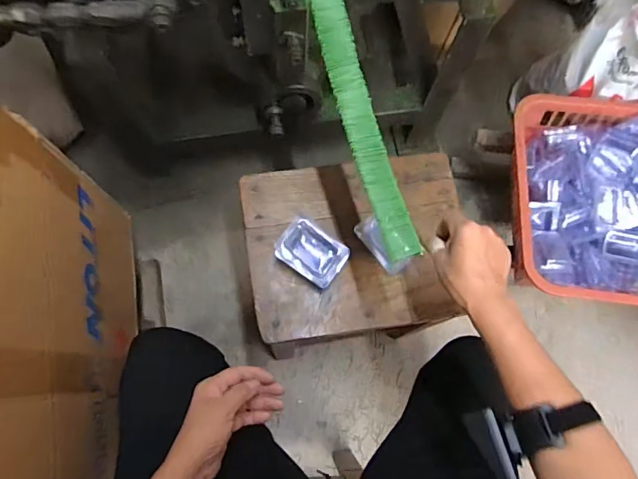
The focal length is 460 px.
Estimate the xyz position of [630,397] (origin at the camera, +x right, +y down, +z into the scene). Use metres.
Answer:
(0.739, 0.377, 1.100)

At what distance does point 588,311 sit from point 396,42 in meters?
0.870

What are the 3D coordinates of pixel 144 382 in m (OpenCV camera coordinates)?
(-0.223, 0.182, 0.583)

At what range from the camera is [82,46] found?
0.728 m

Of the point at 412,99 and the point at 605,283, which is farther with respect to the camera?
the point at 412,99

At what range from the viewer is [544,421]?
39.4 centimetres

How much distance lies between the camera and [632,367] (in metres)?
1.118

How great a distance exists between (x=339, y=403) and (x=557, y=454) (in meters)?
0.694

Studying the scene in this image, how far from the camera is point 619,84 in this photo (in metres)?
0.879

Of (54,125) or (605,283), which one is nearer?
(605,283)

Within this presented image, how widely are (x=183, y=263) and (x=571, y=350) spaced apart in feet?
3.082

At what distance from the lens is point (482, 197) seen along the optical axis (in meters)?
1.171

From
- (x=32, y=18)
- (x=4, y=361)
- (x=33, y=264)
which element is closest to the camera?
(x=4, y=361)

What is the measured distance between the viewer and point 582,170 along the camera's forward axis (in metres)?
0.853

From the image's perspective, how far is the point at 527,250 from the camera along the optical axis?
78.7cm

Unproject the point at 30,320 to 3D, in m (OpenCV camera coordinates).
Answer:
(-0.295, 0.083, 0.467)

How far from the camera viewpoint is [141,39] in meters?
0.958

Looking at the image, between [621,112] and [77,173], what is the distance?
956 millimetres

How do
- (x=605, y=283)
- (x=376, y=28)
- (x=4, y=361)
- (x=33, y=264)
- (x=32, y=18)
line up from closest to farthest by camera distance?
(x=4, y=361), (x=33, y=264), (x=32, y=18), (x=605, y=283), (x=376, y=28)

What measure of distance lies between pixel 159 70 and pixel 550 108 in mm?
808

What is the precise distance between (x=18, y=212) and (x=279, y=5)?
454 millimetres

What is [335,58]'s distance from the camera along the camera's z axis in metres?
0.525

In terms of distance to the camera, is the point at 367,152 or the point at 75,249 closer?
the point at 367,152
